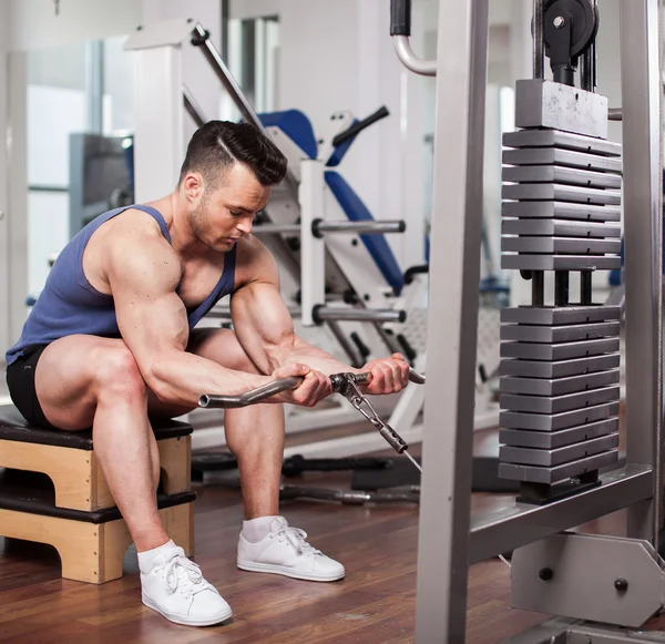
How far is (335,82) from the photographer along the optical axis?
5312 mm

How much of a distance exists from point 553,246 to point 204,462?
6.33 ft

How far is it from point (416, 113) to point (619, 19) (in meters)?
3.86

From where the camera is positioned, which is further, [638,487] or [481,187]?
[638,487]

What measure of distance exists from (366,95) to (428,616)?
13.4 feet

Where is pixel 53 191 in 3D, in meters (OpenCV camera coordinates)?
(-1.91, -0.90, 7.00)

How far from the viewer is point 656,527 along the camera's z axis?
212 centimetres

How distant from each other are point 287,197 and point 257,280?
167cm

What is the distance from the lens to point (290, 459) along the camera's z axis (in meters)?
3.48

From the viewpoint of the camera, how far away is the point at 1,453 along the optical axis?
250 cm

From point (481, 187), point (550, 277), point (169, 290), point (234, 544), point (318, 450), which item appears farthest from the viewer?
point (550, 277)

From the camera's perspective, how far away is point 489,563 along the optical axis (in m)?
2.47

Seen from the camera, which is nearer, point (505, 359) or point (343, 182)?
point (505, 359)

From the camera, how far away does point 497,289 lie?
7.51m

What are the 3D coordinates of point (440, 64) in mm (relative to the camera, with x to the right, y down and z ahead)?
(156, -371, 1473)

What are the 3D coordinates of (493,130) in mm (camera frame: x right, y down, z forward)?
(1182, -1406, 7488)

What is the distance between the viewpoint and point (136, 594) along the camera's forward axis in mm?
2213

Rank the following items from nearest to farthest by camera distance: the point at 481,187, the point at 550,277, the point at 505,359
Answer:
the point at 481,187, the point at 505,359, the point at 550,277

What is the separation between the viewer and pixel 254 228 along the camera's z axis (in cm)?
390

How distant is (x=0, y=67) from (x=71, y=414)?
14.3 feet

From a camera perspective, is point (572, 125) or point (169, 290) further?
point (169, 290)

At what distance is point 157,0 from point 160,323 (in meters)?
2.53

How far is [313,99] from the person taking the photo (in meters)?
5.39
